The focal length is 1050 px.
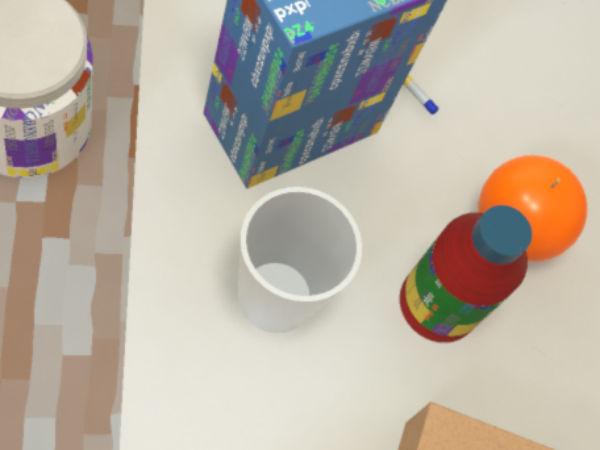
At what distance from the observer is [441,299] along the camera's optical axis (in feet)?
2.02

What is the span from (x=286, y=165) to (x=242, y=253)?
0.13m

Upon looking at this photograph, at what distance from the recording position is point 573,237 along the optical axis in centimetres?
66.4

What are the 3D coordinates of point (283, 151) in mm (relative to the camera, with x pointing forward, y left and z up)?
(660, 10, 46)

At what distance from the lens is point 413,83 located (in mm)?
736

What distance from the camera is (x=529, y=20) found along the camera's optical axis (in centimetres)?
78.7

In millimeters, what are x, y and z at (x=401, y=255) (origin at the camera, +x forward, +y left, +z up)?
(688, -67, -20)

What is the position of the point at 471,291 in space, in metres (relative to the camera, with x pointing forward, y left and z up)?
(0.592, -0.096, -0.037)

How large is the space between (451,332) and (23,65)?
0.980ft

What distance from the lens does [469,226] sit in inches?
23.25

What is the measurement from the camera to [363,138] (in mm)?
717

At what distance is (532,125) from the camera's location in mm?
749

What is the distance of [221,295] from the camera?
25.77 inches

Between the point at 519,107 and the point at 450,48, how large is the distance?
0.07 m

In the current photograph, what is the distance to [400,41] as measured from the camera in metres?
0.60
